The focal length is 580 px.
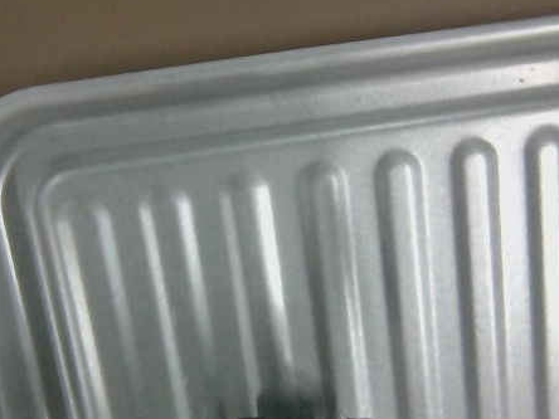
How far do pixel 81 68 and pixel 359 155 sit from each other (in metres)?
0.072

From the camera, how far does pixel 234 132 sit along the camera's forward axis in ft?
0.478

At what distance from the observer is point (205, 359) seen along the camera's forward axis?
153 mm

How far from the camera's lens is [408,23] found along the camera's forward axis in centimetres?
15.0

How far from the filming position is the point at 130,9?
14.1 cm

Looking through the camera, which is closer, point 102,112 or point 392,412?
point 102,112

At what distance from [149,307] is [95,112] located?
0.051 m

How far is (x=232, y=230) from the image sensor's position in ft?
0.489

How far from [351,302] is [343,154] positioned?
40mm

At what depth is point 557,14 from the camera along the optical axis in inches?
5.99

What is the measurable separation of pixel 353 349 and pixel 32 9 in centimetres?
11.7

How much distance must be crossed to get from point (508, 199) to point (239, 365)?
8.4 cm

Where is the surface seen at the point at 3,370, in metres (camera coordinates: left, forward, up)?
(0.070, 0.144, -0.041)

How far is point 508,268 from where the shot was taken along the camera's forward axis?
0.159 metres

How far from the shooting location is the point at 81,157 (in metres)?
0.142

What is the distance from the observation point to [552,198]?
15.8 centimetres

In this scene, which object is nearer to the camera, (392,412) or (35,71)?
(35,71)

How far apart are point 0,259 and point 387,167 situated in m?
0.100

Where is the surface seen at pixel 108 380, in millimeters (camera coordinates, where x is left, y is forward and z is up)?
(45, 150, -45)

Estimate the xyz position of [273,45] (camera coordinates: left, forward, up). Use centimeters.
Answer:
(0.1, 14.6, 4.0)
